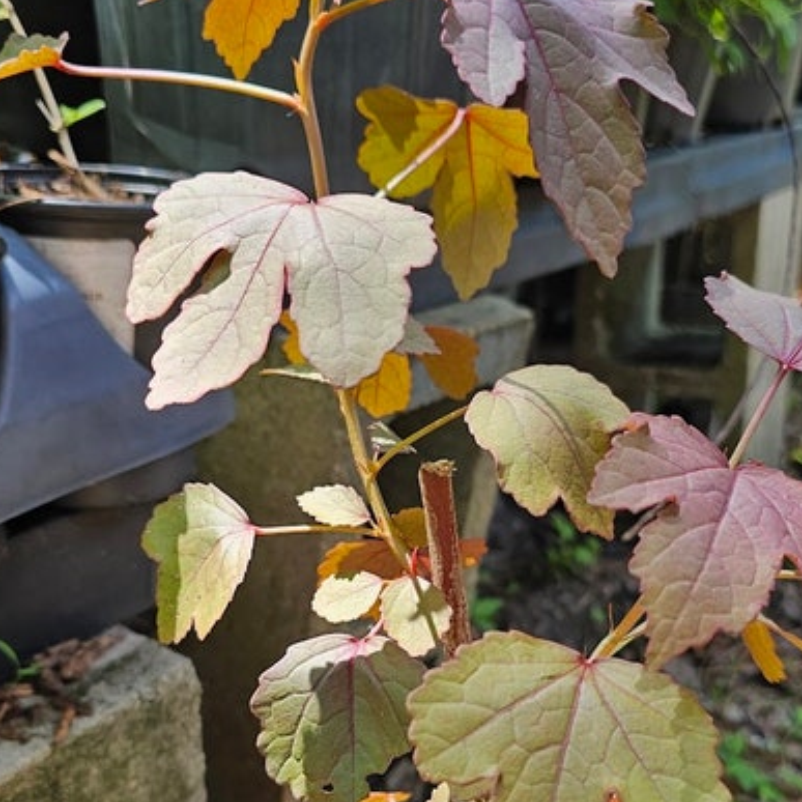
### Estimate depth: the pale pink leaf at <266, 270>. Give it in cm. Leave out the unit.
50.4

### At what distance from the camera does the maple-shaped leaf at <566, 761> appear? Give it in cm. Leave out the unit.
50.4

